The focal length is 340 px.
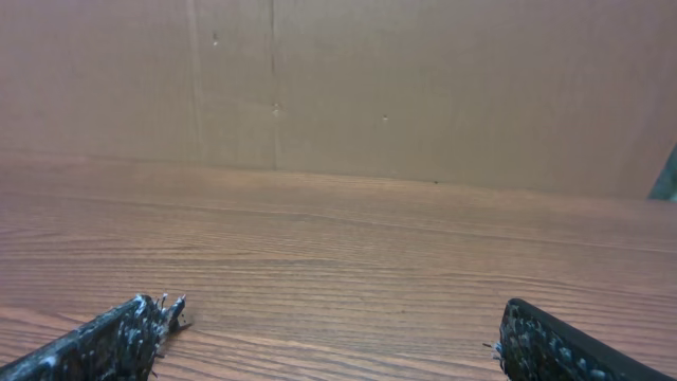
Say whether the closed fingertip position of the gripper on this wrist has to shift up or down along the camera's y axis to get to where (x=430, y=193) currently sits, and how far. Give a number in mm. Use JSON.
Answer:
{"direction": "up", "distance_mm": 27}

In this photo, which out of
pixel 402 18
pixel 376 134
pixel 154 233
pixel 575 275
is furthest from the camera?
pixel 376 134

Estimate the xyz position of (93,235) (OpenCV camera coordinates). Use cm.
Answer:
(-31.1, 6.0, 43.7)

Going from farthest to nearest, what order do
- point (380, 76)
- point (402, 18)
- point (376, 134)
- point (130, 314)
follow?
point (376, 134) → point (380, 76) → point (402, 18) → point (130, 314)

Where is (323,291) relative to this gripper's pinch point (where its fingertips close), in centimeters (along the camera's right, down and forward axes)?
(-1.3, 7.4, 26.8)

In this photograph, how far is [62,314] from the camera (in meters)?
0.321

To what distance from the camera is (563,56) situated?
0.524 m

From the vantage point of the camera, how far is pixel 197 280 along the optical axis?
36.9 cm

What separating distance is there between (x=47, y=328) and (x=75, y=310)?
0.95 inches

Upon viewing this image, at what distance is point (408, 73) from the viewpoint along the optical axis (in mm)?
559

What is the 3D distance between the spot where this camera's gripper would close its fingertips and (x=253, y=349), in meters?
0.237

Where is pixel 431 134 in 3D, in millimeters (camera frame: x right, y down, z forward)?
(166, -93, 596)

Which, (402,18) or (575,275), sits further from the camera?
(402,18)

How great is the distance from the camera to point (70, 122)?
65.6cm

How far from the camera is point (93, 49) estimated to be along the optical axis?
59.5 centimetres

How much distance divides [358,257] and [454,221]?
0.572ft

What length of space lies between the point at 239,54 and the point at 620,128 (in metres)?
0.642

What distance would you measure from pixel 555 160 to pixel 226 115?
0.584 m

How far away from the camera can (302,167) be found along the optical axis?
2.115 ft

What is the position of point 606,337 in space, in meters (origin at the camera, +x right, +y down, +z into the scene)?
(0.255, 0.140, 0.320)

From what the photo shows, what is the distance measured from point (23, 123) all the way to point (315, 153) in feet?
1.904

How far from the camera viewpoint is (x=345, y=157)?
628 millimetres

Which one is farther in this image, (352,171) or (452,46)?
(352,171)

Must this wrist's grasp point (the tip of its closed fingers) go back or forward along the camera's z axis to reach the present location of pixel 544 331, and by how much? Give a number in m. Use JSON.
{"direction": "back", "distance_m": 0.019}

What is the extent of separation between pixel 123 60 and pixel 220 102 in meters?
0.183

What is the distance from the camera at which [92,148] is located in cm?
67.4

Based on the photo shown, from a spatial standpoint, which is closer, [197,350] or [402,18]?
[197,350]
